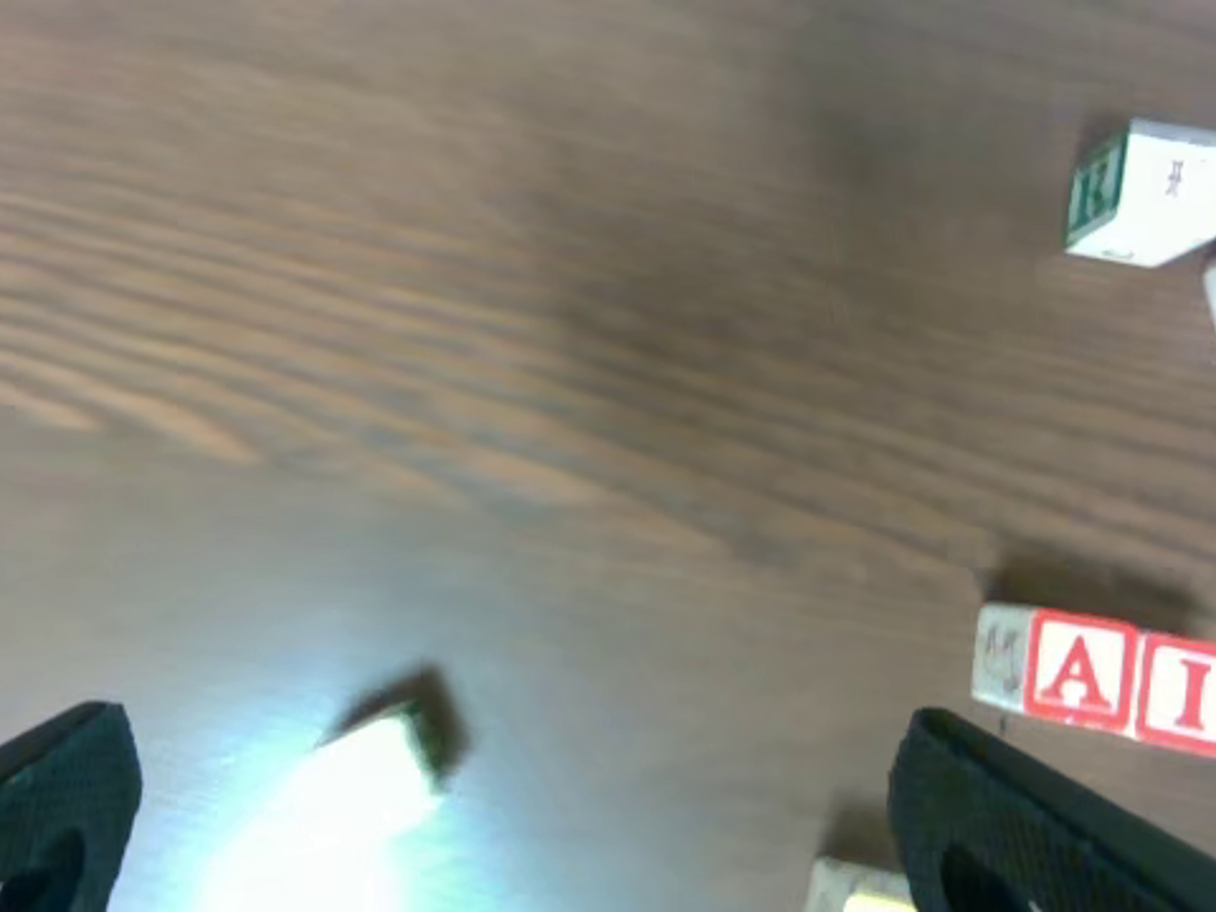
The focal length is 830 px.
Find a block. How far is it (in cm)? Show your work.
Pixel: (1151, 178)
Opposite edges: (1137, 265), (1160, 125)
Size in pixels = sqrt((1160 - 1137)**2 + (265 - 125)**2) = 142 px
Real size ~ 4.4 cm
Depth = focal length * real size / size in pixels = 830 * 4.4 / 142 = 25.7 cm
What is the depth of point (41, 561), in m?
0.287
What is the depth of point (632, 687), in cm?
26.8
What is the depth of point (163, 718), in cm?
27.8
